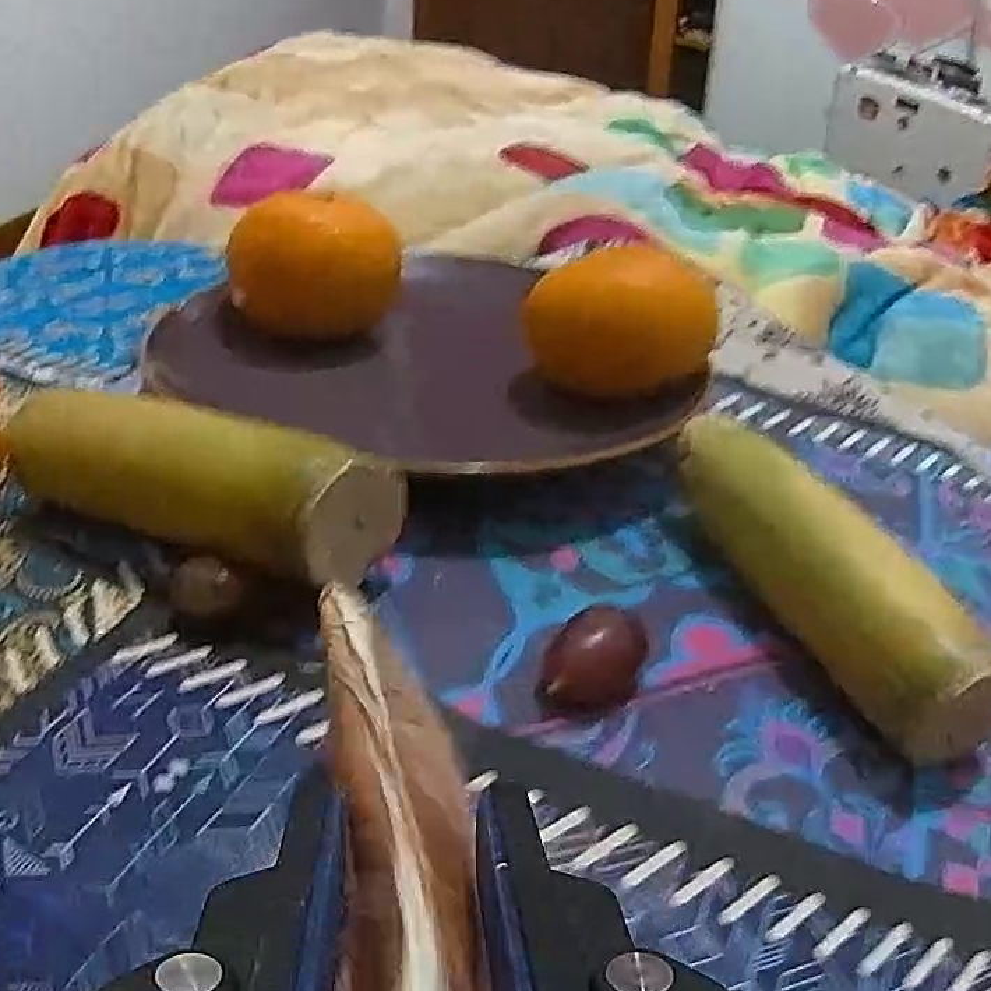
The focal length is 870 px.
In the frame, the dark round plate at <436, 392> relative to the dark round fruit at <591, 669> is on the left.
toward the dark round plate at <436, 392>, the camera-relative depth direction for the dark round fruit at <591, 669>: farther
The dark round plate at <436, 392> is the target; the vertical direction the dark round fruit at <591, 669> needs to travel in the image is up.
